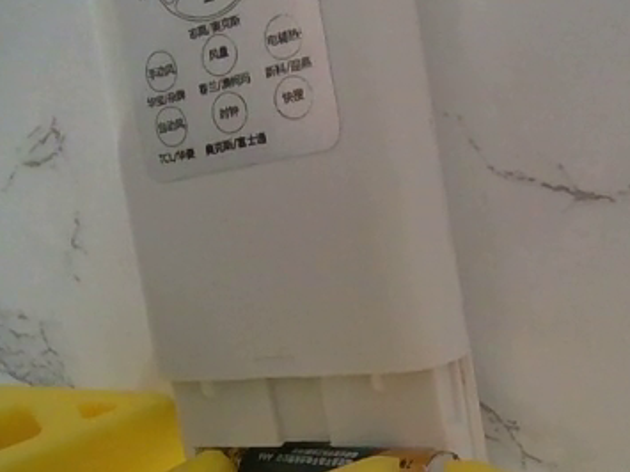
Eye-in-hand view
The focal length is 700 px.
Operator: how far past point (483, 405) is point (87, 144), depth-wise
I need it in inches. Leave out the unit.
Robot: 1.4
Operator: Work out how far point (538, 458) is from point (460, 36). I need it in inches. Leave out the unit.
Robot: 2.6
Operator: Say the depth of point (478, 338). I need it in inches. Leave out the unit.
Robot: 4.3
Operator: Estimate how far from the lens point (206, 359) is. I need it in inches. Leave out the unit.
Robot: 4.6
